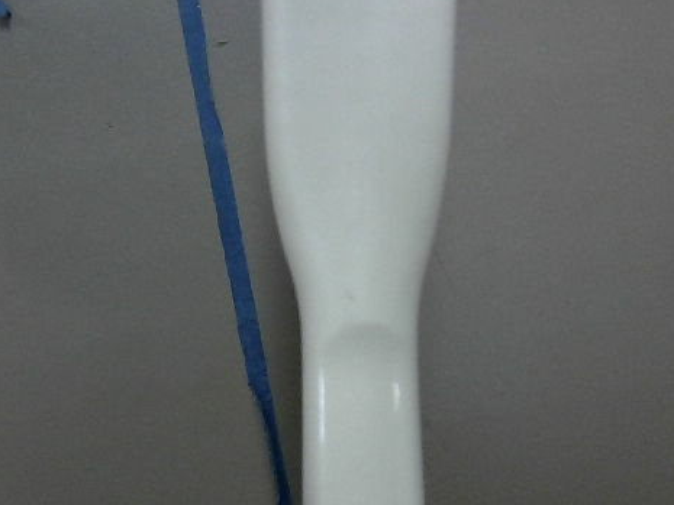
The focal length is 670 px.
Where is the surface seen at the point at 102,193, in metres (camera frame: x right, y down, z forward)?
(-0.108, -0.027, 0.303)

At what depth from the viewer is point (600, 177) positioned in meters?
0.320

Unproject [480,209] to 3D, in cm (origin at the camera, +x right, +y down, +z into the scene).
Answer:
(6.7, -2.0, 31.7)

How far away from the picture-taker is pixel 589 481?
0.325 metres

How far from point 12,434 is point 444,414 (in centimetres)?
20.2

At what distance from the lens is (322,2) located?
143mm

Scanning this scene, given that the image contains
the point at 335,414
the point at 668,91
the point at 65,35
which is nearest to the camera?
the point at 335,414

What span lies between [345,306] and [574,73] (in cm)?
22.6

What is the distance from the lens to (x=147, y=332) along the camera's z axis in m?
0.307

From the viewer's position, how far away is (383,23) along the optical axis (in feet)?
0.468

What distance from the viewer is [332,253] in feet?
0.468

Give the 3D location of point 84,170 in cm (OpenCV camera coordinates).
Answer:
(-11.6, -3.8, 30.2)

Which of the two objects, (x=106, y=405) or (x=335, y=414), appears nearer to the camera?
(x=335, y=414)

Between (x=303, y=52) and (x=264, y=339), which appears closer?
(x=303, y=52)

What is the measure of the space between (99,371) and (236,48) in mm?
163

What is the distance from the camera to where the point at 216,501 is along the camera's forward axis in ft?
1.026

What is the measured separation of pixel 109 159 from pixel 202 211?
49 millimetres

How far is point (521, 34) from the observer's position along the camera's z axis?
0.314 meters

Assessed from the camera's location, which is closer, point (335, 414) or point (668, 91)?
point (335, 414)

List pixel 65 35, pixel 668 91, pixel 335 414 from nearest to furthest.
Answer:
pixel 335 414 < pixel 65 35 < pixel 668 91

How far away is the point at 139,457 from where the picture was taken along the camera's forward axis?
310mm

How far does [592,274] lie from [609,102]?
8.1cm

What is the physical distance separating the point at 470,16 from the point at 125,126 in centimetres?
16.7
